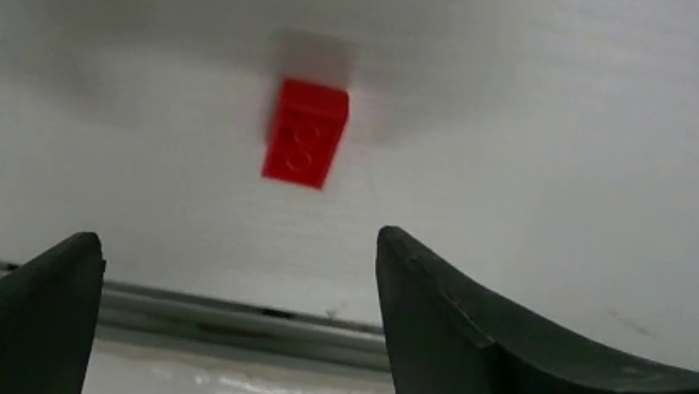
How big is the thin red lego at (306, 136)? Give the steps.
Physical size: about 2.5 cm
Opposite edges: (296, 182), (318, 84)
Size in the image = sqrt((318 - 296)^2 + (182 - 84)^2) = 100 px
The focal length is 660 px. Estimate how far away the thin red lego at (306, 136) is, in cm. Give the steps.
Depth = focal length * physical size / size in the image = 660 * 2.5 / 100 = 16.5 cm
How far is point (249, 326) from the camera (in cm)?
22.4
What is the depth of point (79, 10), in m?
0.150
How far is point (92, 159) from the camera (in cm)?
17.9
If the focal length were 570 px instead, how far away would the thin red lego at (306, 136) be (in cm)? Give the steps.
Depth = focal length * physical size / size in the image = 570 * 2.5 / 100 = 14.2 cm
